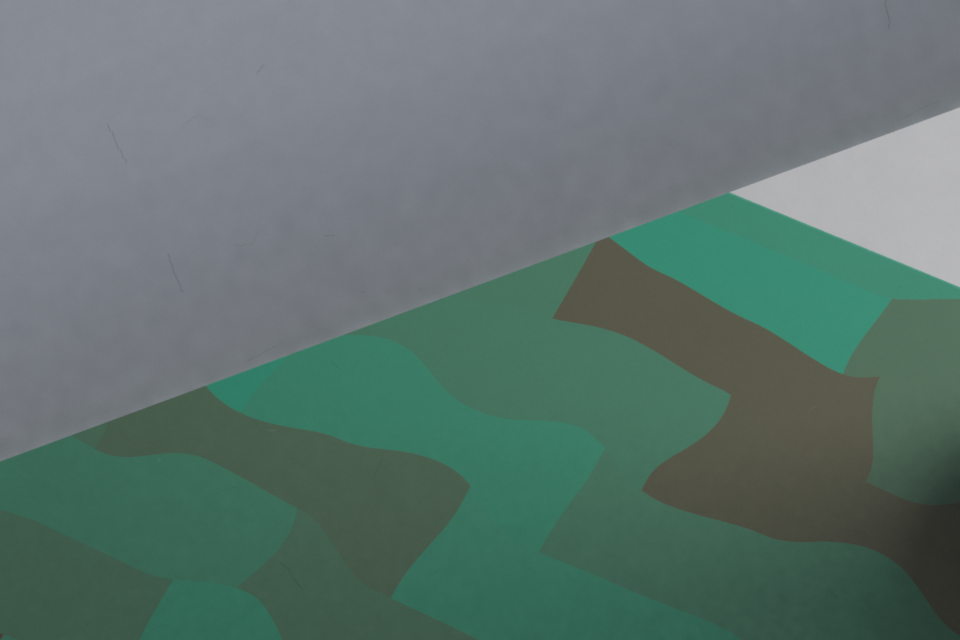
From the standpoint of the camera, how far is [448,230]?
0.22m

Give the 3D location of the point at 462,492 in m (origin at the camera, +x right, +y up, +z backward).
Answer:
(-0.006, -0.058, -0.609)

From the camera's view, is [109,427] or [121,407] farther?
[109,427]

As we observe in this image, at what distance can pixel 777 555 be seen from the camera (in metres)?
0.60

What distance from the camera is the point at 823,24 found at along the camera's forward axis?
0.21m

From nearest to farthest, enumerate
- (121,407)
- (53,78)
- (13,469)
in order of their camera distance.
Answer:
(53,78) < (121,407) < (13,469)

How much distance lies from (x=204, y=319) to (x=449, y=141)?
0.04 m

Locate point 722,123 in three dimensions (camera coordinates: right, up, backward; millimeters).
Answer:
(29, 24, -218)

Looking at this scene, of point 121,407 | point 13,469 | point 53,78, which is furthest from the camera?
point 13,469

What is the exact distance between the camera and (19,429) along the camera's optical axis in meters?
0.23

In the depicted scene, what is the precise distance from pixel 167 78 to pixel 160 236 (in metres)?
0.02

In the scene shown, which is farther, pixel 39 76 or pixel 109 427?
pixel 109 427

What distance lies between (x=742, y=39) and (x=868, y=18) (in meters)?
0.01

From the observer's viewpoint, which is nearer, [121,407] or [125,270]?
[125,270]

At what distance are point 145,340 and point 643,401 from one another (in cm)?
41.3

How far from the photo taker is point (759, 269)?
2.123ft

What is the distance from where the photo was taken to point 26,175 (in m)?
0.21

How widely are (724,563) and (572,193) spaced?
15.44 inches

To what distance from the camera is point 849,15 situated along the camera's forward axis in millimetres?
211

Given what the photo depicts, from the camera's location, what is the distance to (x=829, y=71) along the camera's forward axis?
216mm

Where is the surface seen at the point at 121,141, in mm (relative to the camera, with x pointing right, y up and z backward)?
(-42, 21, -211)

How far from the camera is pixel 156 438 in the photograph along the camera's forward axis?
0.62 meters

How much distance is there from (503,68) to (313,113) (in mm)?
23
